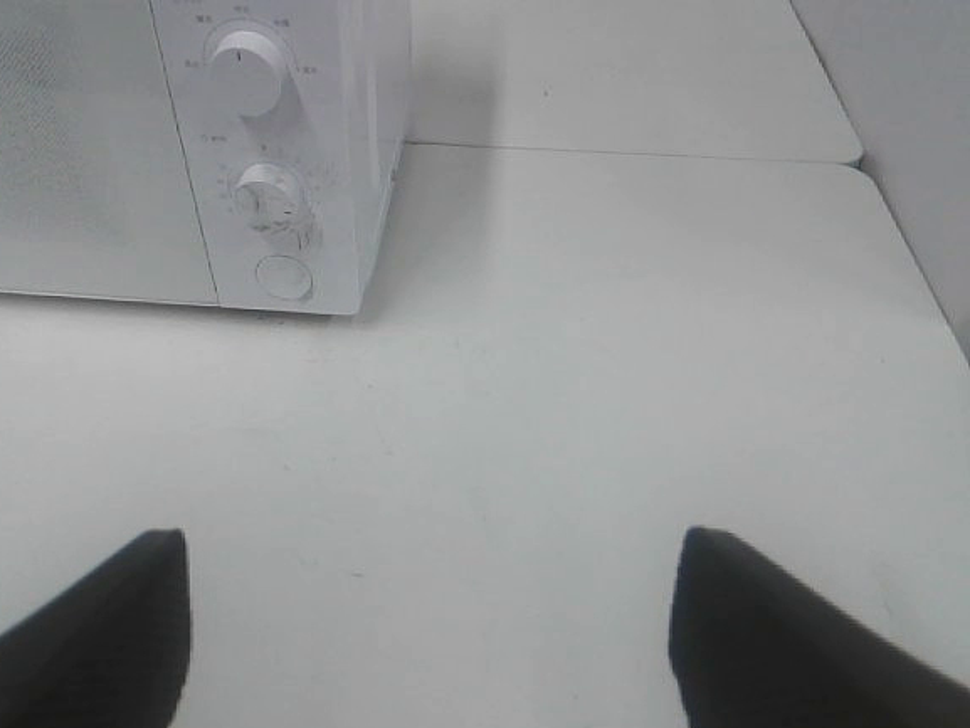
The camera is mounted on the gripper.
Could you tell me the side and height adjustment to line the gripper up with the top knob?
8.1 cm to the left / 6.3 cm up
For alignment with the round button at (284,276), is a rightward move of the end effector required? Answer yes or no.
no
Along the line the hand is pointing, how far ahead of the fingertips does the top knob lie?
approx. 33.9 cm
